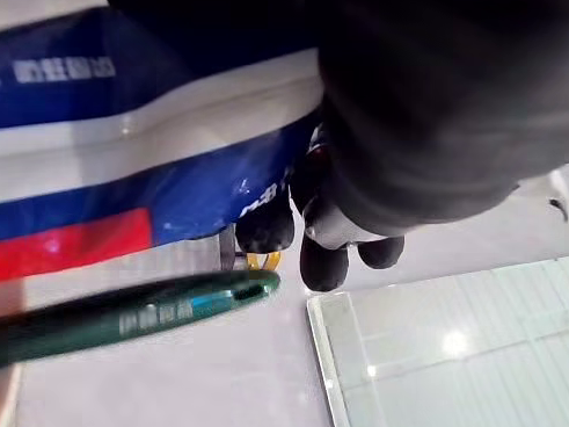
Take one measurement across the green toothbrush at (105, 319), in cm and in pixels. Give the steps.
True size: about 1.4 cm
Opposite edges: (100, 293), (111, 343)
Apparent size = sqrt((111 - 100)^2 + (343 - 293)^2) = 51 px
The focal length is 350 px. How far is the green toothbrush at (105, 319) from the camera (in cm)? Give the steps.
Distance = focal length * true size / apparent size = 350 * 1.4 / 51 = 9.6 cm
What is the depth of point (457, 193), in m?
0.067
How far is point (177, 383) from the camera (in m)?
0.326
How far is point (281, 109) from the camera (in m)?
0.078
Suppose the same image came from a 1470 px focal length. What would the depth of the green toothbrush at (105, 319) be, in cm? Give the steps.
Distance = focal length * true size / apparent size = 1470 * 1.4 / 51 = 40.4 cm
